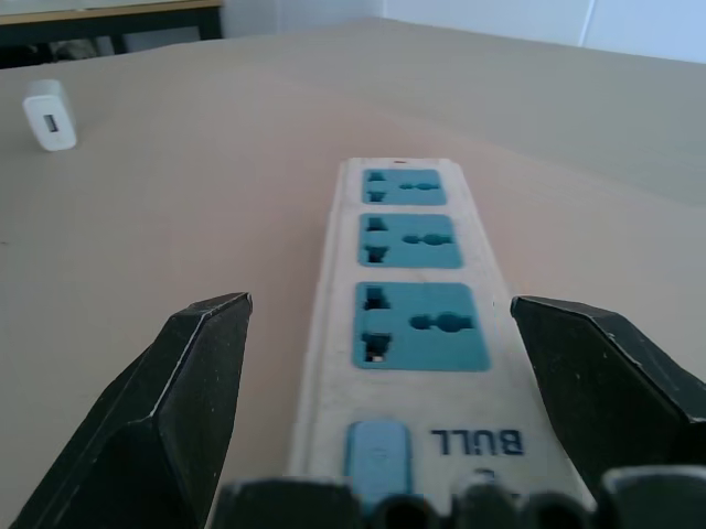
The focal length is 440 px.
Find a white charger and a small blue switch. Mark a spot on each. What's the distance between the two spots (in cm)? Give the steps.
White charger: at (51, 116), depth: about 30.1 cm
Small blue switch: at (377, 453), depth: about 8.0 cm
Gap across the image: about 25.4 cm
Depth gap = 30.1 - 8.0 = 22.1 cm
Total distance = sqrt(gap across the image^2 + depth gap^2) = sqrt(25.4^2 + 22.1^2) = 33.7 cm
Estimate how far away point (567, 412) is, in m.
0.080
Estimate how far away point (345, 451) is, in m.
0.081
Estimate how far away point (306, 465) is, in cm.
7.8
